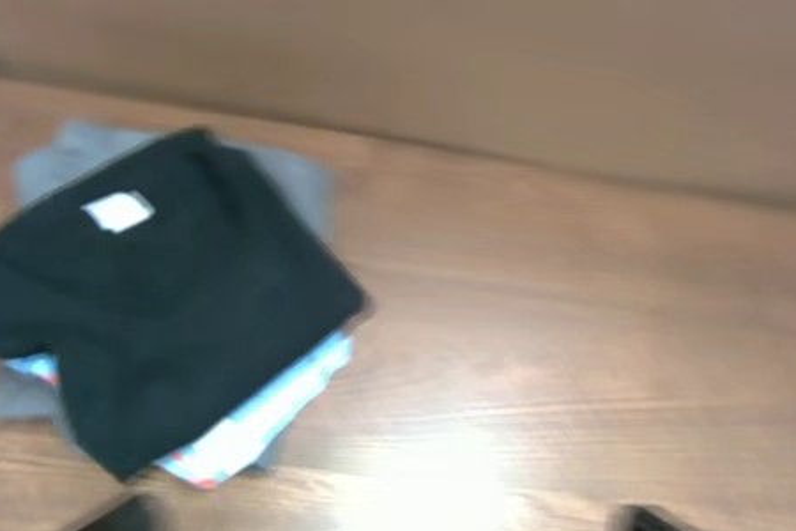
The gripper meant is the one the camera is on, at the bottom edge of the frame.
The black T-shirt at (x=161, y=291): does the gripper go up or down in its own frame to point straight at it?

Down.

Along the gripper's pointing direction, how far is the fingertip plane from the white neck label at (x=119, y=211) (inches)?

13 inches.

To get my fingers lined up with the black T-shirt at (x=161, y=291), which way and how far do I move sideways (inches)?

Left: 6 inches.

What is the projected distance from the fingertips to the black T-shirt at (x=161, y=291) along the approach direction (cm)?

30 centimetres.

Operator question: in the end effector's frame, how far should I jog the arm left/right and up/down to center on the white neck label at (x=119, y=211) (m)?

Left: 0.19 metres, down: 0.04 metres.

